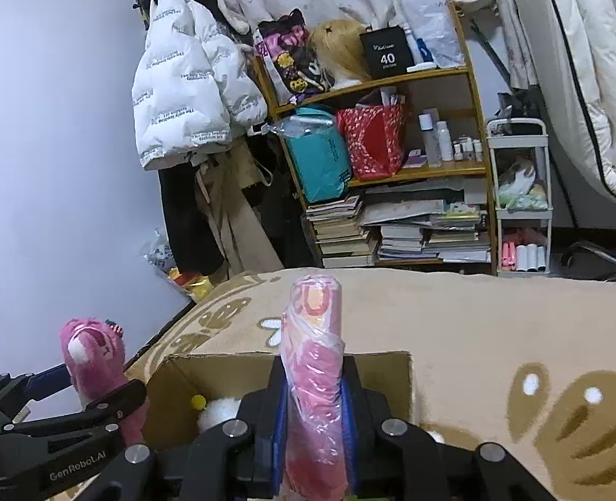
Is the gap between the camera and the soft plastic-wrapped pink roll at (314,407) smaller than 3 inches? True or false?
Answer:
false
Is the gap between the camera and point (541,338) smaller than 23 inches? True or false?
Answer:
true
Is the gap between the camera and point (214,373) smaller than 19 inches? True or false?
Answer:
true
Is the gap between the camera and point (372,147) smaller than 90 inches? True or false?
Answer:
true
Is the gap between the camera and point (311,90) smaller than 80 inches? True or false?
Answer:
true
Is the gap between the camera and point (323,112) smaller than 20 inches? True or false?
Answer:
false
